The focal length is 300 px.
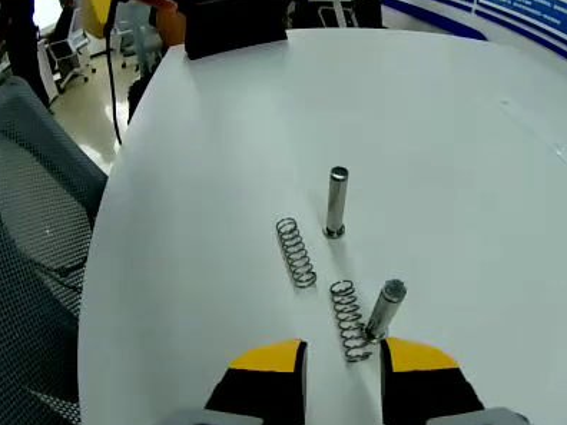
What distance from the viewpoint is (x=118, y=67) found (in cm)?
313.6

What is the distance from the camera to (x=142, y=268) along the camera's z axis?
0.701 ft

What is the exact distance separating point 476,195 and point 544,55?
236.9cm

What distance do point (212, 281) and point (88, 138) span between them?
241.8cm

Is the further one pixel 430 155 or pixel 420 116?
pixel 420 116

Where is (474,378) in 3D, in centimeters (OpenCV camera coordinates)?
(11.0, 10.5, 13.7)

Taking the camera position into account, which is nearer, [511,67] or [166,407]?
[166,407]

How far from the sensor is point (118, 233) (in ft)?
0.78

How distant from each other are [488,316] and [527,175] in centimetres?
20.8

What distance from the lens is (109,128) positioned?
6.695 ft

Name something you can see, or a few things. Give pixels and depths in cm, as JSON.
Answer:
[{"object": "upright pin", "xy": [383, 306], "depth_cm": 13.5}]

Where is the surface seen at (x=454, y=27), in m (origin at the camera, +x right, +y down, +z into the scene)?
(1.655, -1.913, 2.295)

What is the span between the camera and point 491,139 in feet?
1.03

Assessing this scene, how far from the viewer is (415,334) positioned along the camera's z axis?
0.541ft

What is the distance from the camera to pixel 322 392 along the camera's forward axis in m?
0.15

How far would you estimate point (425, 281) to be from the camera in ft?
0.62

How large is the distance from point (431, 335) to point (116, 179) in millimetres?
322

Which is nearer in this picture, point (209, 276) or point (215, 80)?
point (209, 276)
